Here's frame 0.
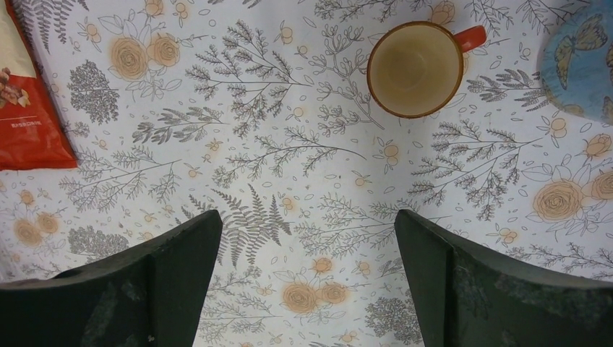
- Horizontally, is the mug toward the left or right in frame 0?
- Right
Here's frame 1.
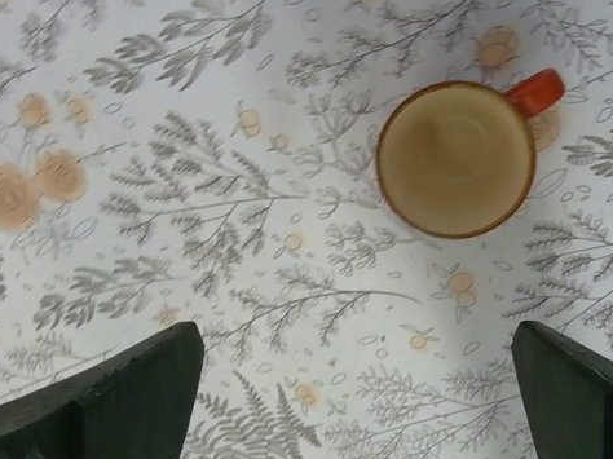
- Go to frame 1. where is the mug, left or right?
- Right
